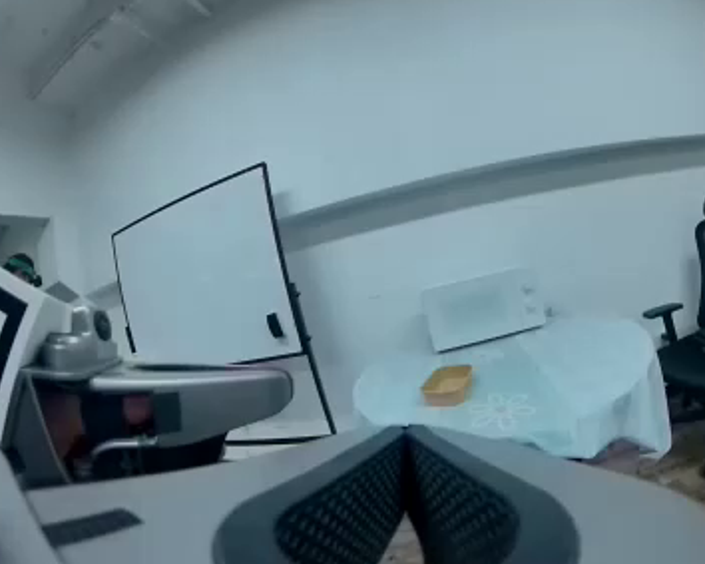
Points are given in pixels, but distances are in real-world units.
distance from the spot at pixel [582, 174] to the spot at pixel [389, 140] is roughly 0.99 m
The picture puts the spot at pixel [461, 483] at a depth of 0.07 m.
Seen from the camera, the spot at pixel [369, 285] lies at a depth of 1.56 m.
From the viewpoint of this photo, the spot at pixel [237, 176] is 1.40 m away.
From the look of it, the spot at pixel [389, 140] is 1.33 m from the camera.
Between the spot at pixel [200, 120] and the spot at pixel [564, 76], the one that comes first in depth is the spot at pixel [564, 76].
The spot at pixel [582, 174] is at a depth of 1.18 m.
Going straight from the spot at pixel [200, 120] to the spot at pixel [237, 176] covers 0.66 m.
